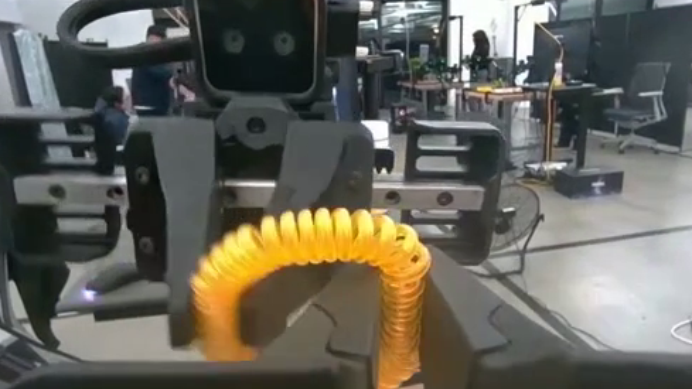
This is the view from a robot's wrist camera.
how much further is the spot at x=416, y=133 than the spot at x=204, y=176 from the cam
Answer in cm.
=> 4.4 cm
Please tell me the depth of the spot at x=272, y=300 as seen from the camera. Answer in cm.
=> 10.4 cm
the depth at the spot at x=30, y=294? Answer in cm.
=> 147.9 cm
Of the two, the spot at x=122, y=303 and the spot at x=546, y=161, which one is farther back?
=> The spot at x=546, y=161
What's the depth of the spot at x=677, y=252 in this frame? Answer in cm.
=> 300.9 cm
